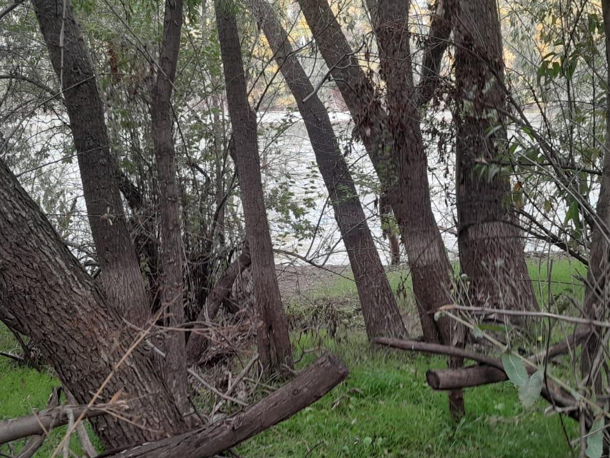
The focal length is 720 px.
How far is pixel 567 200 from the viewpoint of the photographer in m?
3.97

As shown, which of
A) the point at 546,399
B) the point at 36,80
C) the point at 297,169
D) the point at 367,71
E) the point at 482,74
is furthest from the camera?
the point at 297,169

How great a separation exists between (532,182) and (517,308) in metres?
1.02

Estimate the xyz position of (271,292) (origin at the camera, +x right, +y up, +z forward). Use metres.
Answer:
(-0.33, -0.63, 7.15)

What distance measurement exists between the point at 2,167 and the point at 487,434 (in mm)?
3576

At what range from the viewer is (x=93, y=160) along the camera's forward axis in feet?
22.7

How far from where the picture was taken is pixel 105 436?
3.46 meters

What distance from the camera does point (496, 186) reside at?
5.69 meters

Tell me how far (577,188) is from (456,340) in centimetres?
135

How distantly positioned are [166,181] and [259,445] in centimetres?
238

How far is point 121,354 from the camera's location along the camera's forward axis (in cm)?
347

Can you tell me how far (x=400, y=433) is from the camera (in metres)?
5.34

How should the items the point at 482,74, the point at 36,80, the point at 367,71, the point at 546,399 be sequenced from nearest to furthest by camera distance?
the point at 546,399 < the point at 482,74 < the point at 367,71 < the point at 36,80

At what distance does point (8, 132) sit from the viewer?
827 centimetres

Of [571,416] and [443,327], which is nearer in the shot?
[571,416]

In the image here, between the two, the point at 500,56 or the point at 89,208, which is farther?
the point at 89,208

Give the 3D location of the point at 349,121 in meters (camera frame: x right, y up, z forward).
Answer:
(0.49, 1.19, 7.87)

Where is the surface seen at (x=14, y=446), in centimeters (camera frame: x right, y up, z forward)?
(-200, -150, 507)

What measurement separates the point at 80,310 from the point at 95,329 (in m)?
0.11

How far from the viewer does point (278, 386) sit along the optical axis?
673cm

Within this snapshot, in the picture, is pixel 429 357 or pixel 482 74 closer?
pixel 482 74

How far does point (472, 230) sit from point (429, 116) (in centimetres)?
102

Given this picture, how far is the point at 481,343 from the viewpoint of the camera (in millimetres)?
4909
